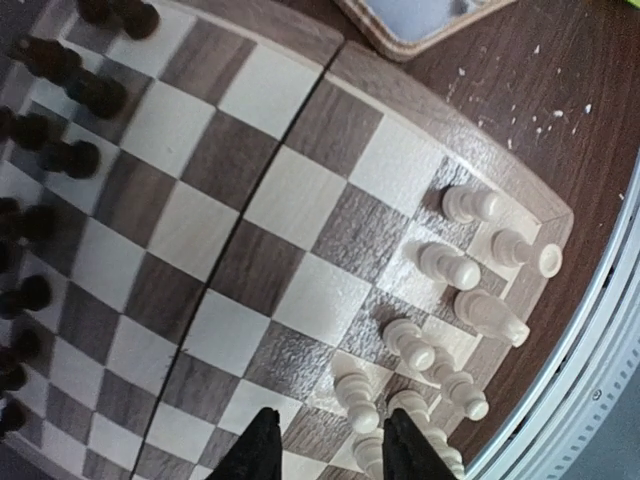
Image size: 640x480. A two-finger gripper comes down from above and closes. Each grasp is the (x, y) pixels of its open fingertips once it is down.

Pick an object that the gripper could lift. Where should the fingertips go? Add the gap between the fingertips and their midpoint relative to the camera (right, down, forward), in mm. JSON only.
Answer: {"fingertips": [[484, 263], [543, 236]], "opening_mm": 35, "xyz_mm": [81, 0, 132]}

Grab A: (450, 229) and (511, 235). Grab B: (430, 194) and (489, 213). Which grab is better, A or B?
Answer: B

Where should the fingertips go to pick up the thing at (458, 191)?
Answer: [[459, 168], [466, 240]]

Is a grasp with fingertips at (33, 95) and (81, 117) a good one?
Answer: No

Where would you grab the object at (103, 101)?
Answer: [[79, 66], [134, 127]]

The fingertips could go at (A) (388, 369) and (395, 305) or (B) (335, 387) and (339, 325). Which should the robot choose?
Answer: A

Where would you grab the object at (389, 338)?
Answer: [[367, 365], [437, 306]]

